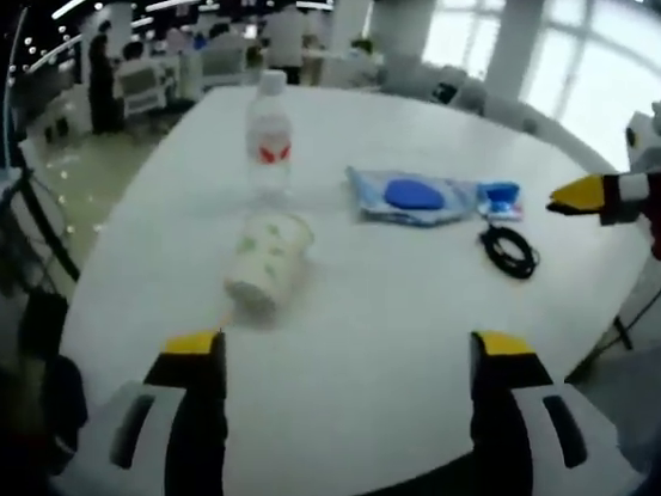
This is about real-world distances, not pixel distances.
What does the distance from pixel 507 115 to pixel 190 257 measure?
1.854 m

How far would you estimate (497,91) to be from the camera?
6.974ft

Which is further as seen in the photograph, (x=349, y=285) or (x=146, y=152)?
(x=146, y=152)

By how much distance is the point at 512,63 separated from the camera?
69.34 inches

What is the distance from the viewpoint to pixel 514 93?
6.243 ft

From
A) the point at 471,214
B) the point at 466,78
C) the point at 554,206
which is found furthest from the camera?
the point at 466,78

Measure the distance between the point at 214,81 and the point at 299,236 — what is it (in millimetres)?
2382

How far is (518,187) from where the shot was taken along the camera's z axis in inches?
15.95

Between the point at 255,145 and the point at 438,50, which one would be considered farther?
the point at 438,50

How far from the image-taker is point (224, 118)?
1.819 feet

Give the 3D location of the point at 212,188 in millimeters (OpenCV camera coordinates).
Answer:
(-183, -88, 352)

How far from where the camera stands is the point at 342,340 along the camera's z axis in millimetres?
222

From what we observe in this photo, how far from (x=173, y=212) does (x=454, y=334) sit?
383 mm

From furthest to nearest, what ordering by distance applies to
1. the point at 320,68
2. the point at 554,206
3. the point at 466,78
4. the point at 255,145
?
the point at 320,68 > the point at 466,78 > the point at 255,145 > the point at 554,206

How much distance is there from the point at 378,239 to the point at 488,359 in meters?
0.250

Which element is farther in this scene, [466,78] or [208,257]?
[466,78]

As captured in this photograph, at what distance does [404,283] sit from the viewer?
0.899 ft

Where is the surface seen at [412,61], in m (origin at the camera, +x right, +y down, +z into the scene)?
(0.867, -1.992, 2.081)

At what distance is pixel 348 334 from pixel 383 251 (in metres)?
0.119

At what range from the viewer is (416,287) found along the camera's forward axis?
27.2cm

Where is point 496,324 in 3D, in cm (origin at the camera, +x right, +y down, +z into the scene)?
(19.2, 9.4, 24.2)

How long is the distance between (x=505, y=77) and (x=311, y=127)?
3.030 metres

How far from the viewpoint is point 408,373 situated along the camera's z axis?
203 mm
